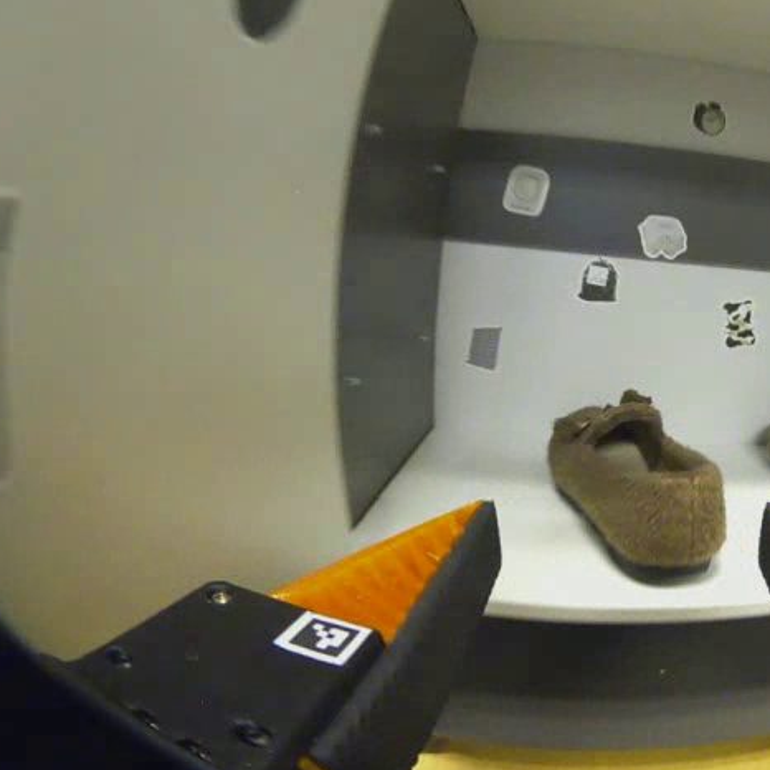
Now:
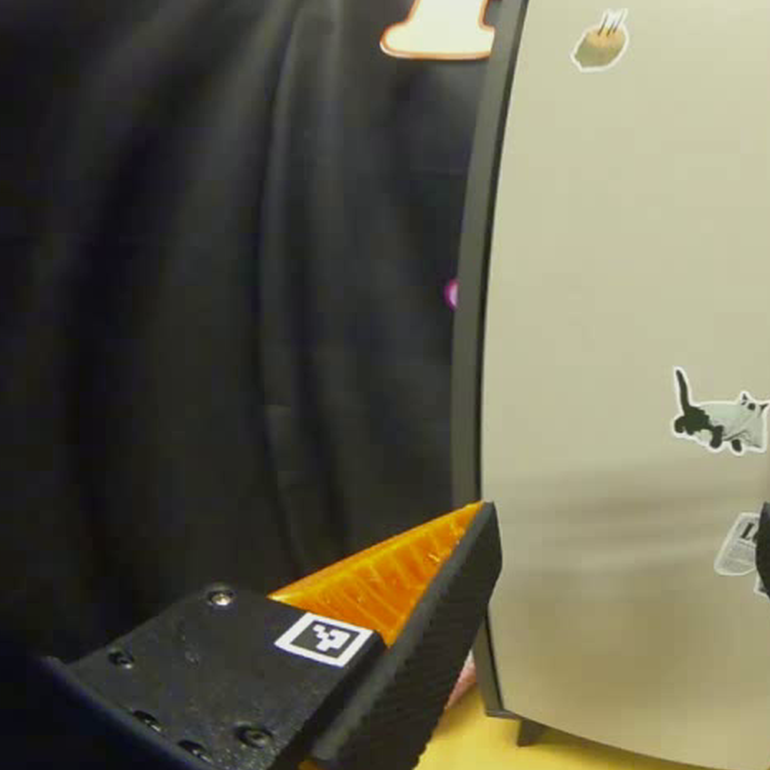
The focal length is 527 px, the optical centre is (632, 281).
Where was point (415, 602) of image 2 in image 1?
on the gripper
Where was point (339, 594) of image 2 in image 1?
on the gripper
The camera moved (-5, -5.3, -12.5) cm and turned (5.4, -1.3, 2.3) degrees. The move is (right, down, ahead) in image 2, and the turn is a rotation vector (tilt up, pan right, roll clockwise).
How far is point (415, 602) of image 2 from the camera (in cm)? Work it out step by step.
Match in image 1: it moves with the camera, so can't triangulate
Depth ≈ 8.7 cm
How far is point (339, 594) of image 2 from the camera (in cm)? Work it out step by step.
Match in image 1: it moves with the camera, so can't triangulate
Depth ≈ 8.2 cm
